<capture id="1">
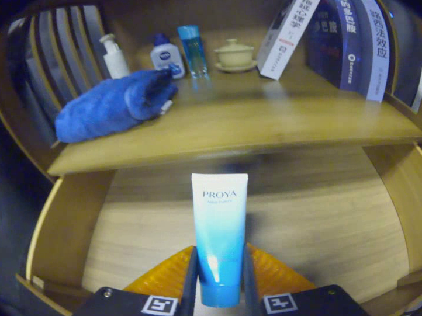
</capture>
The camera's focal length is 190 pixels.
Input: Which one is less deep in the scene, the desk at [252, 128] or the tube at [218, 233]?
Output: the tube
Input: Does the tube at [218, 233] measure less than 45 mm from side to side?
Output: yes
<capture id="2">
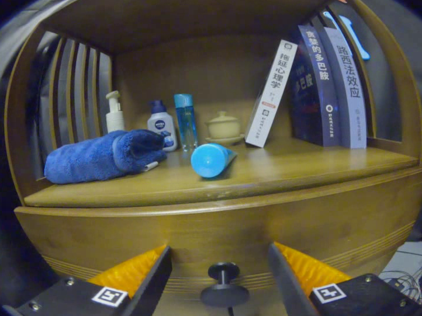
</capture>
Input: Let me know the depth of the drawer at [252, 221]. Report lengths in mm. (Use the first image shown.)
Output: approx. 241 mm
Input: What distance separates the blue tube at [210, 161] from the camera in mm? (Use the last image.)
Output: approx. 169 mm
